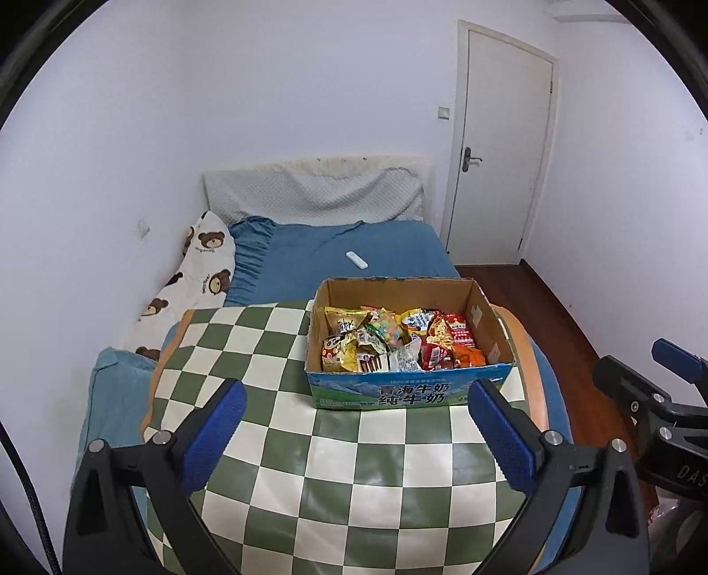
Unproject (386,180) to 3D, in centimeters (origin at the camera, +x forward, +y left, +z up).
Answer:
(157.3, -20.3, 74.0)

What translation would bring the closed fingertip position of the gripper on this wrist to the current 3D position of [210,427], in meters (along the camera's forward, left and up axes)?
(-0.055, 0.048, -0.009)

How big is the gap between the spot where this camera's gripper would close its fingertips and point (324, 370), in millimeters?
352

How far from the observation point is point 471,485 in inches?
12.52

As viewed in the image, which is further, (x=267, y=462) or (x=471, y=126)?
(x=471, y=126)

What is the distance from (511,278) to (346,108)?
1.843 meters

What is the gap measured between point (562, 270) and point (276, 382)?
2.176 metres

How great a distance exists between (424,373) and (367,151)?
5.048 ft

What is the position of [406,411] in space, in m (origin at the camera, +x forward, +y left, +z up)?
(0.422, -0.088, -0.186)

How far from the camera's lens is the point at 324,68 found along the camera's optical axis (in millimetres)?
1138

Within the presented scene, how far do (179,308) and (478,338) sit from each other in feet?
3.702

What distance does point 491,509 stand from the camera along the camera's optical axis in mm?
287

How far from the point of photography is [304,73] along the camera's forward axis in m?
1.145

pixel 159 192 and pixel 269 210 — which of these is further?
pixel 269 210

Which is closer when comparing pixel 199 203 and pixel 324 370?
pixel 324 370

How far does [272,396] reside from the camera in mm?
447

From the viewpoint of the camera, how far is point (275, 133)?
137.4 cm

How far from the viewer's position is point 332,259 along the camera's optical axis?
1.395m

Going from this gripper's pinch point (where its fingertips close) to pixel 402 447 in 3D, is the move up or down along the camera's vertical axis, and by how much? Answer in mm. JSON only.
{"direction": "down", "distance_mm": 199}

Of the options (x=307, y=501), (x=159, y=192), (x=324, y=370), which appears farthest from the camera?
(x=159, y=192)

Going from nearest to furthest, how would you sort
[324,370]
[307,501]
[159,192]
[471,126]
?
[307,501] < [324,370] < [159,192] < [471,126]

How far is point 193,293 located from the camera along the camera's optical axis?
109.5cm

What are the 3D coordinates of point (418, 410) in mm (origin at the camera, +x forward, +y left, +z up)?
(421, -107, -186)

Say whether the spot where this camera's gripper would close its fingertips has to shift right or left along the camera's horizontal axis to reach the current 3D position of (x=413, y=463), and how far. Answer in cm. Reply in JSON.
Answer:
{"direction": "right", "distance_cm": 9.2}

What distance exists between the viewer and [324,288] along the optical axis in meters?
0.544

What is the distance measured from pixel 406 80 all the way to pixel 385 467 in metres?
1.800

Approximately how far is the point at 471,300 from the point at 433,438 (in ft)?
1.005
